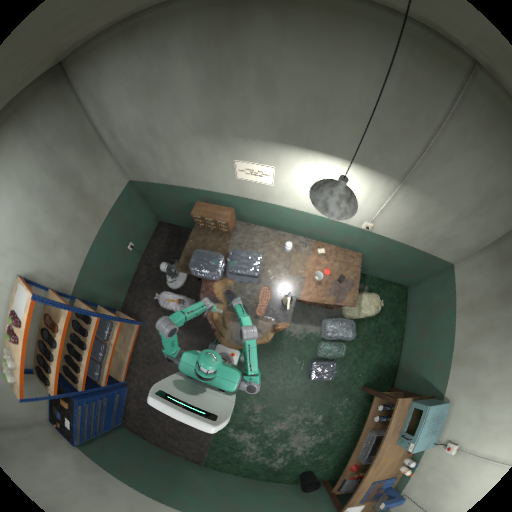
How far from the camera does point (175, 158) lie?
1.423 m

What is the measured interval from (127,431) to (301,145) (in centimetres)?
363.9

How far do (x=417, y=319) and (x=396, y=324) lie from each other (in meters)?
0.311

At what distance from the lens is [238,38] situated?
51.4cm

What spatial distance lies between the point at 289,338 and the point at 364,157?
1.920m

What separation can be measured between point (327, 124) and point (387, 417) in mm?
2763

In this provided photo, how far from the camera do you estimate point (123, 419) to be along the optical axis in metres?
1.617

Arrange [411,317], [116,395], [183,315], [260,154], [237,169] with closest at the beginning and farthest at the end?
[183,315], [260,154], [237,169], [116,395], [411,317]

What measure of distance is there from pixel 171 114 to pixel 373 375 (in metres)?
3.276

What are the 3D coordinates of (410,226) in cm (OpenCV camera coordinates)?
(128.8, -24.6, 130.6)

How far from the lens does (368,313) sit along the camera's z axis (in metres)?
2.010

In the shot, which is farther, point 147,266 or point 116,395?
point 147,266

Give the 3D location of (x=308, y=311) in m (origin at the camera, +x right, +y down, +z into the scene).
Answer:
(0.614, 0.649, 2.222)

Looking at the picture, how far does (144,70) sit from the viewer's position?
0.681m

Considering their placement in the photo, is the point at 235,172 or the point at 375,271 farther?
the point at 375,271

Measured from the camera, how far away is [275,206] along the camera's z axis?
1702 mm

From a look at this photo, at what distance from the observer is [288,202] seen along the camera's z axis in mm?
1602

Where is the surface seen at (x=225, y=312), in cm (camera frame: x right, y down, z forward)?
(-26.8, 49.7, 169.6)

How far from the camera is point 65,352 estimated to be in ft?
3.927

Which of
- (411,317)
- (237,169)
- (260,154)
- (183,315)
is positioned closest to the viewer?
(183,315)

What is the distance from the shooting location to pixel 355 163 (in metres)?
1.030

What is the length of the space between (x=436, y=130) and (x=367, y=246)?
4.451ft

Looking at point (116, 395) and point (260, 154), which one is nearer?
point (260, 154)
